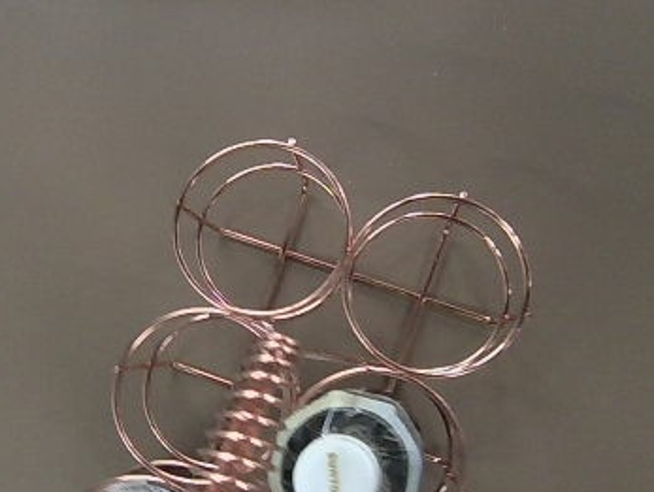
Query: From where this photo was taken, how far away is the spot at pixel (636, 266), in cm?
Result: Around 50.6 centimeters.
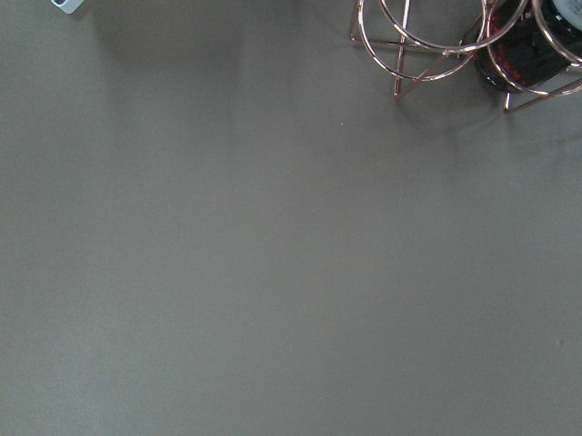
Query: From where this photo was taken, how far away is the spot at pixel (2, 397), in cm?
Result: Around 36.4 centimeters.
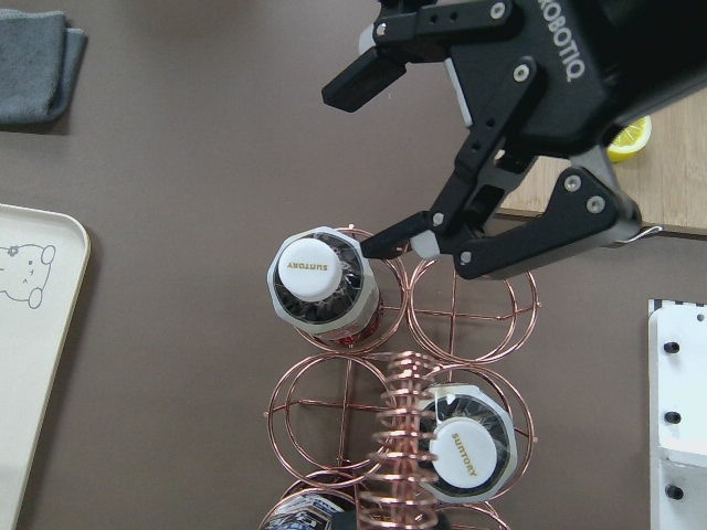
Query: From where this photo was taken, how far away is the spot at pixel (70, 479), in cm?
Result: Around 43.6 centimeters.
